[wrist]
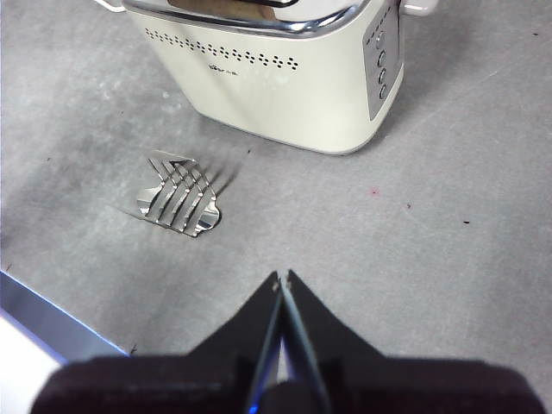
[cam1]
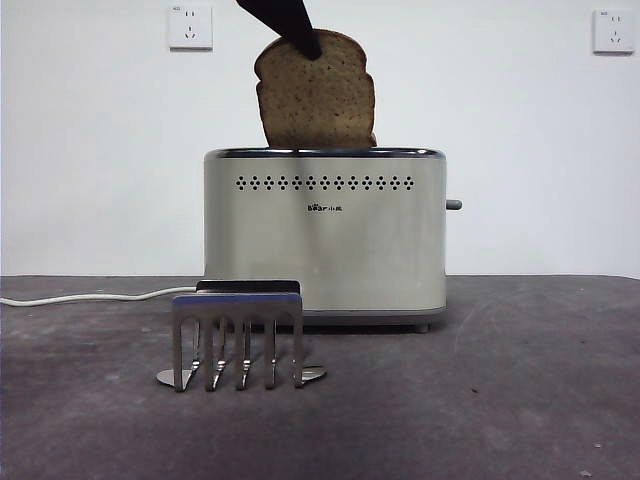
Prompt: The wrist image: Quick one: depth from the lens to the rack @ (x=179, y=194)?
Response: about 46.3 cm

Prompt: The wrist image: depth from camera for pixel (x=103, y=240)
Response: about 46.4 cm

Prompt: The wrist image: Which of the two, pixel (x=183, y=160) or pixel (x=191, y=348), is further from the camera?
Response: pixel (x=183, y=160)

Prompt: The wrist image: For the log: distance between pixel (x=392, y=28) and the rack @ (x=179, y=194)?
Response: about 28.7 cm

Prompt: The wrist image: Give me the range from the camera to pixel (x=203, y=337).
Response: about 38.3 cm

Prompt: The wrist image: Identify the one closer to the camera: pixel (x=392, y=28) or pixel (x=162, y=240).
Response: pixel (x=392, y=28)

